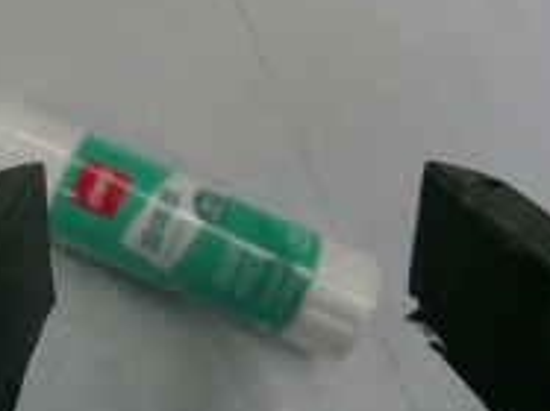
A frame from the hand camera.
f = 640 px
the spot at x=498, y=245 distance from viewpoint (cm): 8.6
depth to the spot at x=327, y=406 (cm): 15.6
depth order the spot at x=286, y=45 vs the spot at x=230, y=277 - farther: spot at x=286, y=45
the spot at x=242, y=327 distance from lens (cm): 15.6
